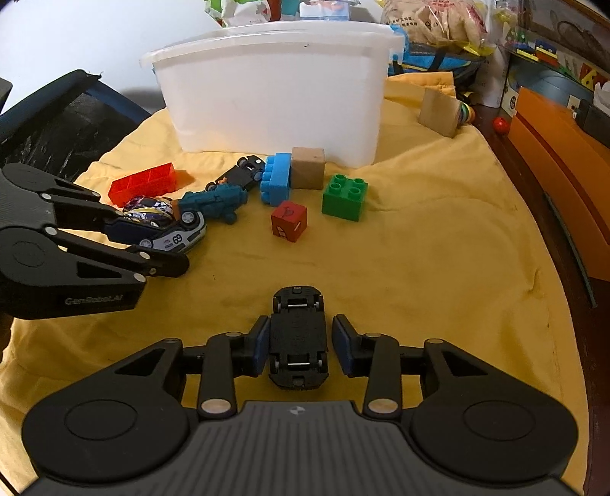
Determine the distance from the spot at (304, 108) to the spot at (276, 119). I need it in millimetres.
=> About 34 millimetres
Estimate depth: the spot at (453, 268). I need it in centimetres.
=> About 18.9 centimetres
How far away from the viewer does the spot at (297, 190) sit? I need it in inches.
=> About 10.2 inches
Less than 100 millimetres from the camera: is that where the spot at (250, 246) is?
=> No
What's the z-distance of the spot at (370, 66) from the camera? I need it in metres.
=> About 0.194 metres
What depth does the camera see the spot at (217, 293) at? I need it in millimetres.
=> About 189 millimetres
